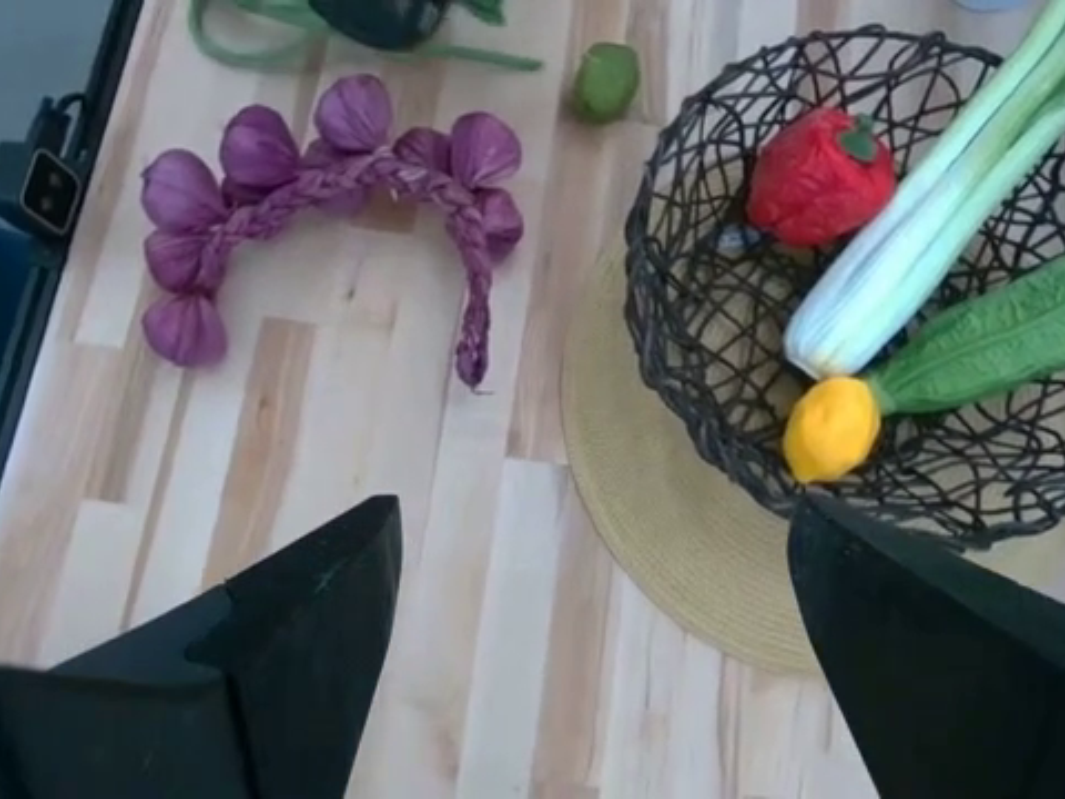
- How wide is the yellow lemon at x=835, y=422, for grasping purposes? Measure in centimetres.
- 5.3 cm
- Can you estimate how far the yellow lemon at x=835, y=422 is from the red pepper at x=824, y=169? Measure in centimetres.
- 15.1 cm
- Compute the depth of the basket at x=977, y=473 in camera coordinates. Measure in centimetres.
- 44.7 cm
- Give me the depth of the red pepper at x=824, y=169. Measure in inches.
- 16.8 in
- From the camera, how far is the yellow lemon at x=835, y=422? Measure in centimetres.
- 42.4 cm
